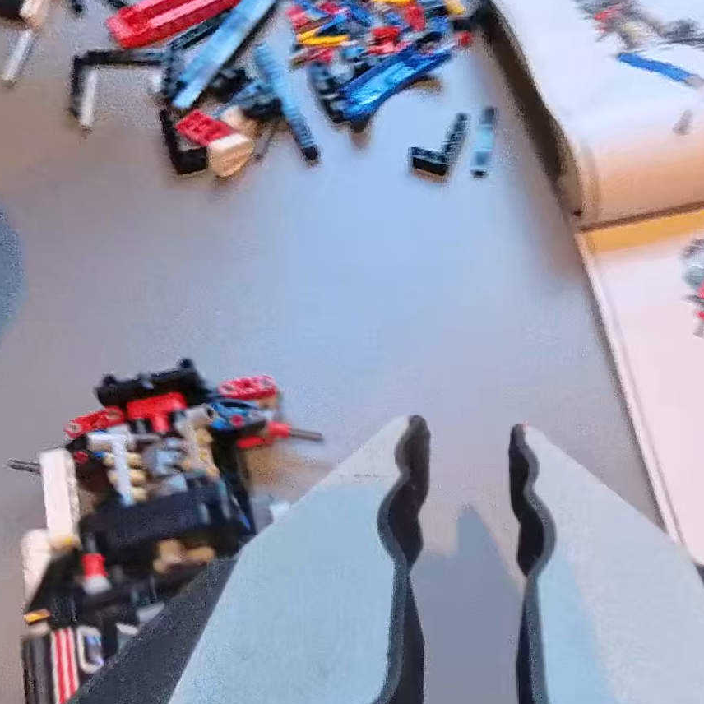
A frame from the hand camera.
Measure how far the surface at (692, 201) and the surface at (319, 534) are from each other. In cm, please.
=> 33.1 cm.
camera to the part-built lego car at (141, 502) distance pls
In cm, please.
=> 25.4 cm.
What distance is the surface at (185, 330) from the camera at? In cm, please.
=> 35.7 cm.
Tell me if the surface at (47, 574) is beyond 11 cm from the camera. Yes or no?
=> Yes.
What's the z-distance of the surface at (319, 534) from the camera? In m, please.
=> 0.099 m.
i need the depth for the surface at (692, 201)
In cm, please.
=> 35.1 cm.
